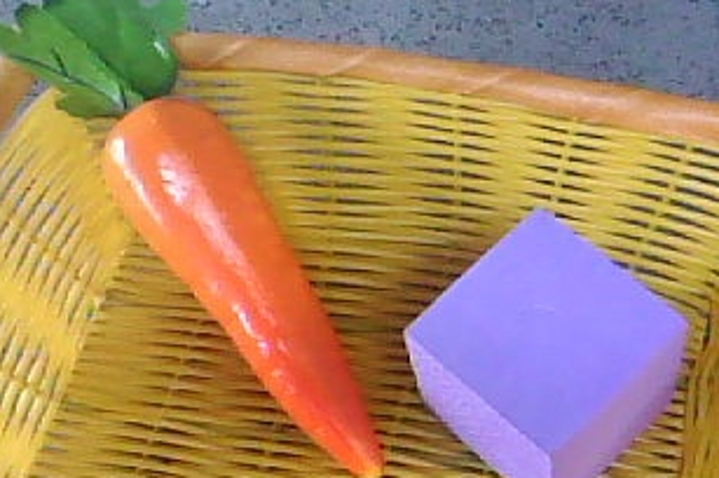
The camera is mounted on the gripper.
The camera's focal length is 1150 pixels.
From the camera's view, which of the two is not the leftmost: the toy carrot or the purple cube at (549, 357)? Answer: the purple cube
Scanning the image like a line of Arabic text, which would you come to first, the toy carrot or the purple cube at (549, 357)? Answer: the purple cube
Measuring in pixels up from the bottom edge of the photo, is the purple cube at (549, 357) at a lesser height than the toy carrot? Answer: yes
